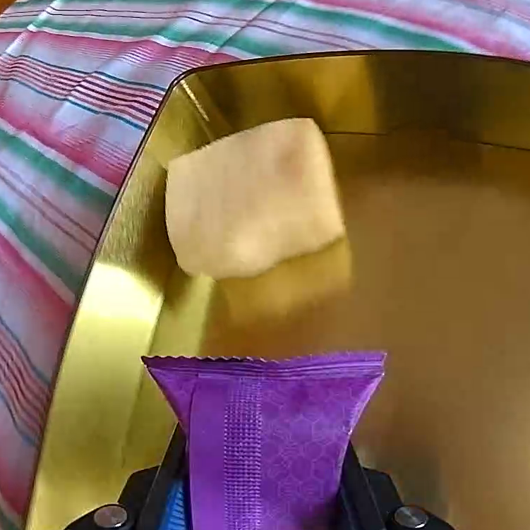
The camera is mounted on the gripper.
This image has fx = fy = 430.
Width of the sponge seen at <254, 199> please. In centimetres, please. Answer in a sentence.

From the image, the width of the sponge seen at <254, 199> is estimated at 6.9cm.

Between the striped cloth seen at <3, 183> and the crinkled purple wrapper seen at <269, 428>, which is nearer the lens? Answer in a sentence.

When the crinkled purple wrapper seen at <269, 428> and the striped cloth seen at <3, 183> are compared by distance to the camera, the closer is the crinkled purple wrapper.

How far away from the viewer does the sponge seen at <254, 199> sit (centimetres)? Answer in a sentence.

The distance between the camera and the sponge seen at <254, 199> comes out to 16.1cm.

